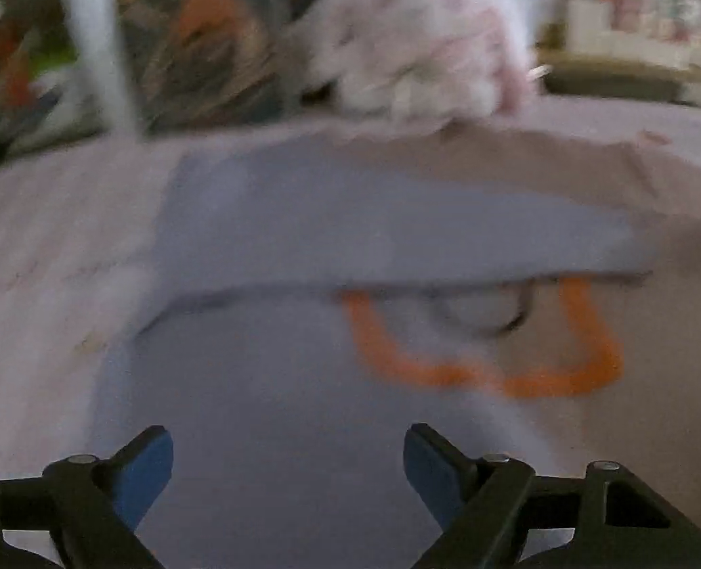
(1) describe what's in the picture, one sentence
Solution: A blurry view of a partly folded blue-grey and tan garment with a curved marking, lying on a pale surface in front of a two-fingered gripper, with a fluffy pink and white item and other clutter behind.
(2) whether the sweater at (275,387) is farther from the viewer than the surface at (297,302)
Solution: No.
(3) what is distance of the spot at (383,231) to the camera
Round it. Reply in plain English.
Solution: It's roughly 31 centimeters from the lens.
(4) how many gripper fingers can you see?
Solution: two fingers
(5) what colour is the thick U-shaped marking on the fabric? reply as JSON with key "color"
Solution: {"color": "orange"}
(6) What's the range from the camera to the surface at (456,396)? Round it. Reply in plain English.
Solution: Maybe 20 centimeters.
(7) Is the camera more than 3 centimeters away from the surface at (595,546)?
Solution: Yes.
